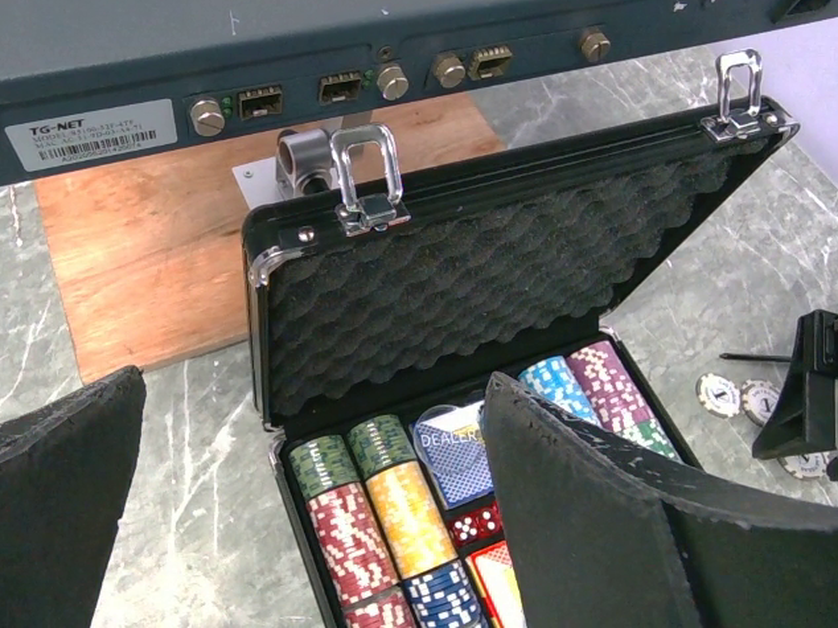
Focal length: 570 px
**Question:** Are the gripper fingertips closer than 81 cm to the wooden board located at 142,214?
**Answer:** Yep.

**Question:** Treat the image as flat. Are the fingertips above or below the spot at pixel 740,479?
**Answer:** Above.

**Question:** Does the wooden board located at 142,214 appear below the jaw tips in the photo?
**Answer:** Nope.

